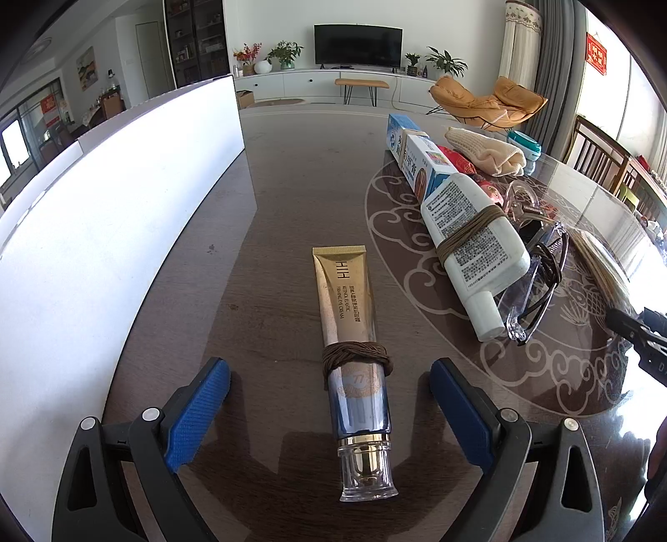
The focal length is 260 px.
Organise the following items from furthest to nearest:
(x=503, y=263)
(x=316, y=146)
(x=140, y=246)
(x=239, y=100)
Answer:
(x=239, y=100) → (x=316, y=146) → (x=140, y=246) → (x=503, y=263)

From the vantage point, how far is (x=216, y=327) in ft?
0.44

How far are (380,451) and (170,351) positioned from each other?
0.396 ft

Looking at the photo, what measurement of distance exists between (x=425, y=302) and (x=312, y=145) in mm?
238

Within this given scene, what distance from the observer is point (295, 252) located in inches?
6.55

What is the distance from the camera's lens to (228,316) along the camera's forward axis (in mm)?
138

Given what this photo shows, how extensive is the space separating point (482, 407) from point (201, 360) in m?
0.13

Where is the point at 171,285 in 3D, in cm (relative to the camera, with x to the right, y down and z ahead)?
(-10.6, -0.3, 15.2)

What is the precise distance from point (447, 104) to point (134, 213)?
6.495 feet

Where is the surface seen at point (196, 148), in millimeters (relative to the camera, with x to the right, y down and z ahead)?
(-115, -124, 180)

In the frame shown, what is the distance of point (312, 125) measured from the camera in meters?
0.33

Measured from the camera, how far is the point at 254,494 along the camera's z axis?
8.3 centimetres

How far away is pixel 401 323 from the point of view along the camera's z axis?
0.13m

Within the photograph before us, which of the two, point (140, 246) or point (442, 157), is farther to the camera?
point (442, 157)

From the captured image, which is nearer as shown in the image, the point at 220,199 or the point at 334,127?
the point at 220,199

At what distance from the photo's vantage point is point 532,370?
0.11 m

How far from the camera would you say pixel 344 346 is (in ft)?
0.33
